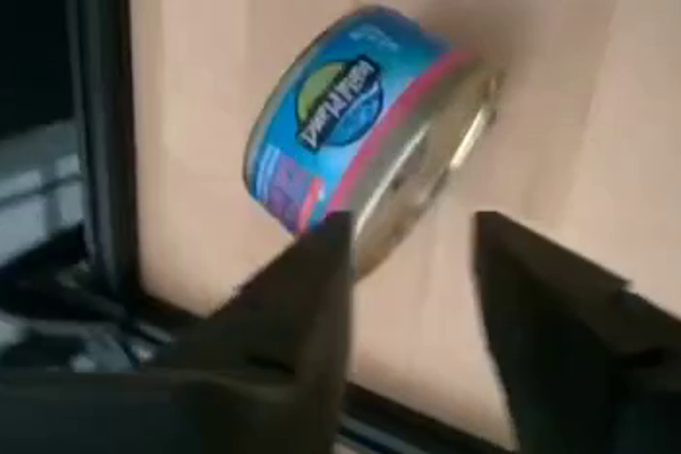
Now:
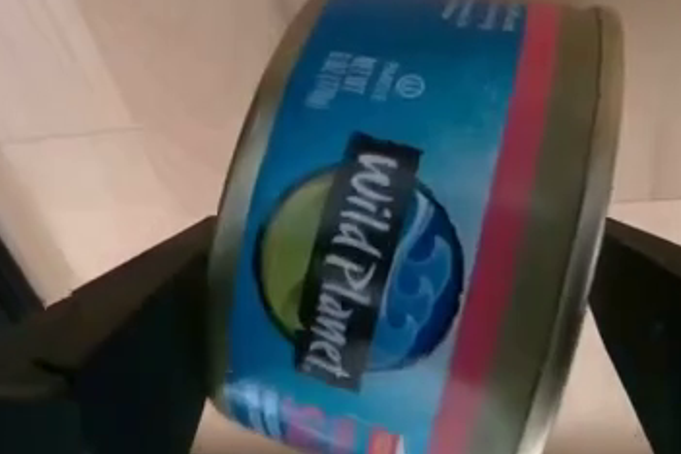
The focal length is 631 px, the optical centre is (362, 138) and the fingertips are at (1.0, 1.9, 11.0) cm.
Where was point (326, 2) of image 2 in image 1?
[374, 10]
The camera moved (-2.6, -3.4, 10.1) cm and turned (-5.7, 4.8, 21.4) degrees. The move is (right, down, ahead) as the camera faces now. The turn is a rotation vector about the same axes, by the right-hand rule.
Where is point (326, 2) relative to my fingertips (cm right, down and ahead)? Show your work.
Same point in image 1: (374, 10)
Lens distortion: small
Corrected for the turn = (374, 10) rotated by (5.7, -4.8, -21.4) degrees = (261, -42)
Parallax in x = 261 - 326 = -65 px
Pixels from centre = 261 - 362 = -101 px
Depth = (focal length * move right - pixels from centre * move ahead) / parallax = (631 * (-2.6) - (-101) * 10.1) / (-65) = (-1640.6 - (-1020.1)) / (-65) = -620.5 / (-65) = 9.5 cm
Right of the camera = (x - centre x) * depth / focal length = (326 - 362) * 9.5 / 631 = -0.5 cm
Down from the camera = (y - centre y) * depth / focal length = (2 - 138) * 9.5 / 631 = -2.0 cm
Offset = (right, down, depth) - fingertips = (-0.5, -2.0, 9.5) - (1.0, 1.9, 11.0) = (-1.5, -3.9, -1.5) cm
Between the fingers? no
